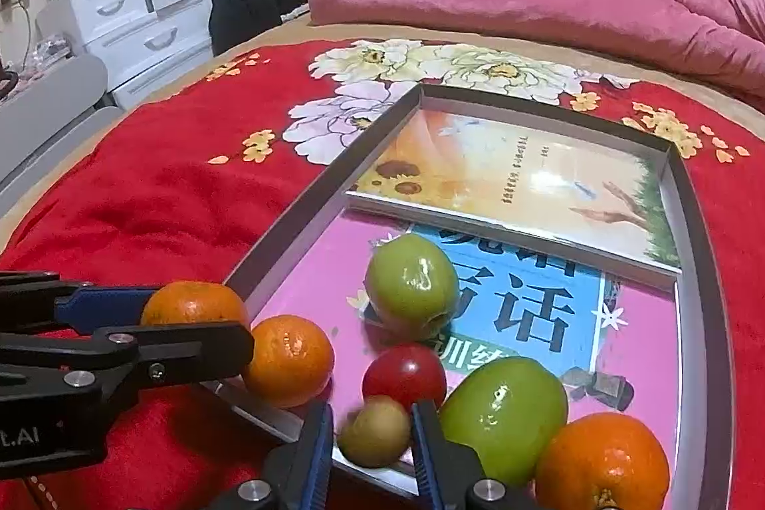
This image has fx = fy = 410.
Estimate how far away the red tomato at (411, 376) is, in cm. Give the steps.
Actual span: about 3.1 cm
Edges: (362, 383), (444, 372)
Span in the image = sqrt((444 - 362)^2 + (383 - 372)^2) = 83 px
Distance from the camera = focal length * actual span / span in the image = 410 * 3.1 / 83 = 15.3 cm
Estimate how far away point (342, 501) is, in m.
0.143
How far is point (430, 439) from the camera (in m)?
0.098
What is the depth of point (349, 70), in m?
0.394
